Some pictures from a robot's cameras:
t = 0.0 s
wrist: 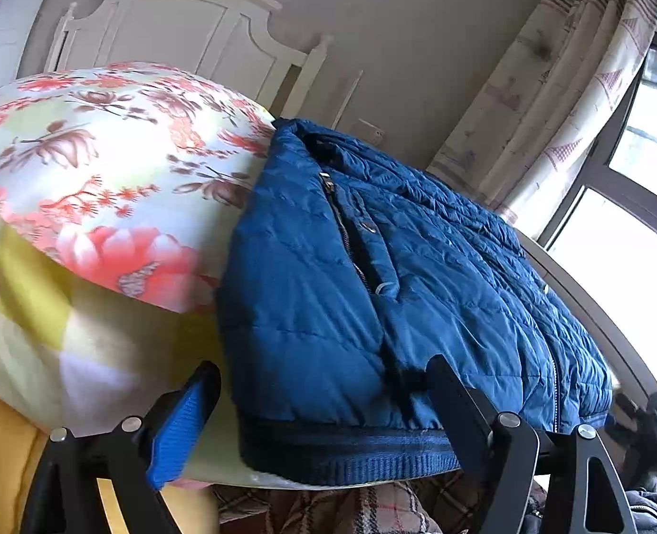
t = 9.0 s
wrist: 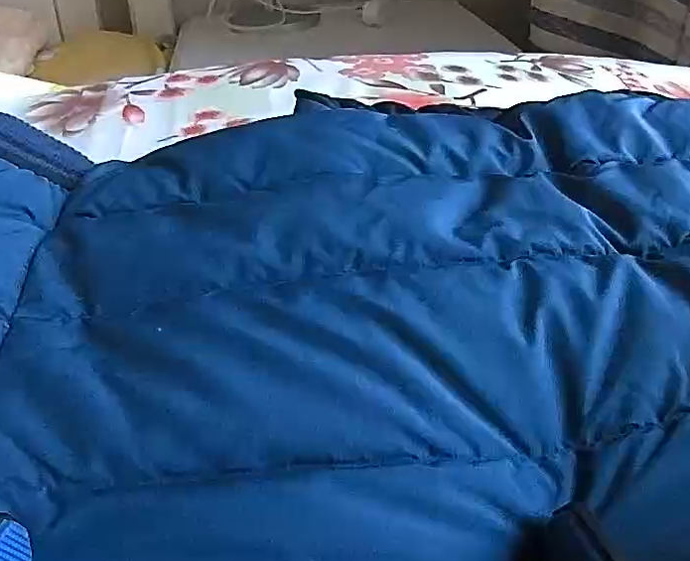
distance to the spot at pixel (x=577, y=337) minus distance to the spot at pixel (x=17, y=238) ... -3 cm
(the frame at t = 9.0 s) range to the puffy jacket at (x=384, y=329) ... 13 cm
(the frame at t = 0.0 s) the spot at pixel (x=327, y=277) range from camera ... 13 cm
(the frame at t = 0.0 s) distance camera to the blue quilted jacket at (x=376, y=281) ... 15 cm
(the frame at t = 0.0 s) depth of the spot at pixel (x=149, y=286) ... 10 cm
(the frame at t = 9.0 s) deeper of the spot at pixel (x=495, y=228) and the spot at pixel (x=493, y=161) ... the spot at pixel (x=493, y=161)
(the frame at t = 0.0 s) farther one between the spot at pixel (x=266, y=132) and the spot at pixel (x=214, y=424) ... the spot at pixel (x=266, y=132)
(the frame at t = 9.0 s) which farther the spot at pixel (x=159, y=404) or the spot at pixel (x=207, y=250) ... the spot at pixel (x=207, y=250)
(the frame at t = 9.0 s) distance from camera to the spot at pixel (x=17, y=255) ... 16 cm
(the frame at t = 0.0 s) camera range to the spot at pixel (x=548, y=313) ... 24 cm
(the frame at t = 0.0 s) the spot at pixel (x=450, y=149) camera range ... 106 cm
